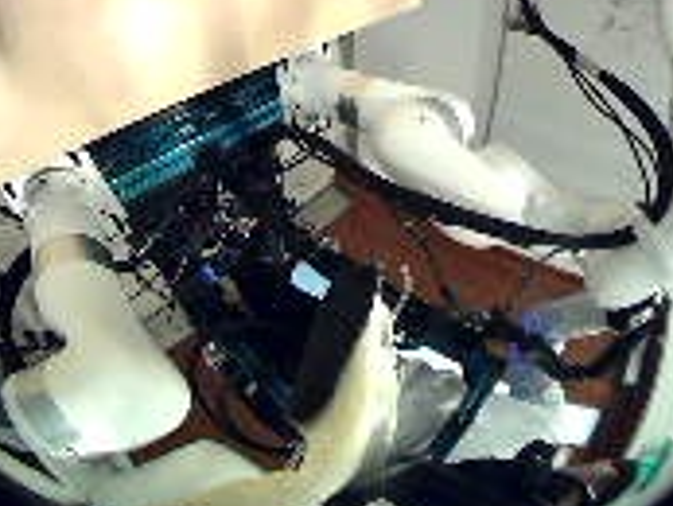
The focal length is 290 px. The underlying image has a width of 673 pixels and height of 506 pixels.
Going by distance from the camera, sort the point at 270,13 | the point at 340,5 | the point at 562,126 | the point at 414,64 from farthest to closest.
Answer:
the point at 414,64, the point at 562,126, the point at 340,5, the point at 270,13

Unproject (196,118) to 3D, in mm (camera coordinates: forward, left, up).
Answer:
(396, 217, 180)

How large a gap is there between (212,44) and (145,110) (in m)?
0.120

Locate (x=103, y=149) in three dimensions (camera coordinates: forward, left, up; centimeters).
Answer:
(33.1, 31.7, 9.4)

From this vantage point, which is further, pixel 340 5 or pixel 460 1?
pixel 460 1

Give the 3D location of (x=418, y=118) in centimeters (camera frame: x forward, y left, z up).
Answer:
(31.4, -9.7, 14.6)

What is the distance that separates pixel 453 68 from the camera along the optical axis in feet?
3.339

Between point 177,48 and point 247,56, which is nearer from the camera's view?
point 177,48

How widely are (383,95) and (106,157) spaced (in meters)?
0.406

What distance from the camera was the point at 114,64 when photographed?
0.230 m

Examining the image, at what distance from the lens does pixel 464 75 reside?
1.015 metres

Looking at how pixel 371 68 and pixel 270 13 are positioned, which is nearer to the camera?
pixel 270 13

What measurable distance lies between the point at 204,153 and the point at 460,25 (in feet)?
3.481

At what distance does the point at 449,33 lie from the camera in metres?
0.898

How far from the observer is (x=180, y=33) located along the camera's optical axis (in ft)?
0.826

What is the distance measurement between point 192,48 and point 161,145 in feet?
0.544

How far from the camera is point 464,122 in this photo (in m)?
0.360

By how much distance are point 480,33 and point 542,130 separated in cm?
48.3

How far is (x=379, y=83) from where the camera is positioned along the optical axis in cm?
39.4

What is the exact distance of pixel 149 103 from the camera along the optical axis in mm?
290

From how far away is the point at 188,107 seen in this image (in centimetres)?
37.3

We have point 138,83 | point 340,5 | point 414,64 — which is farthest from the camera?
point 414,64

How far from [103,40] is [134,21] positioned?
0.042 m
